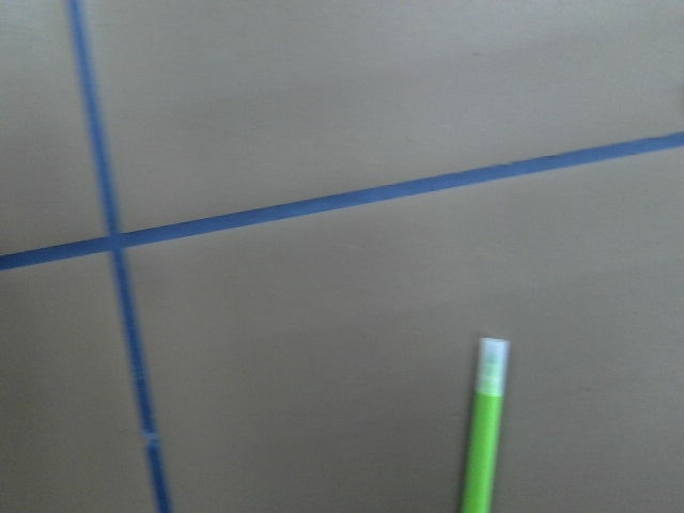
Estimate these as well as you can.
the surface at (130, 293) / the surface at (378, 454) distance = 20.1 cm.
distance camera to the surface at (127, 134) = 33.3 cm.
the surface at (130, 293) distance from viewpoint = 33.5 cm.
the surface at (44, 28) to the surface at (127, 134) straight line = 8.9 cm.
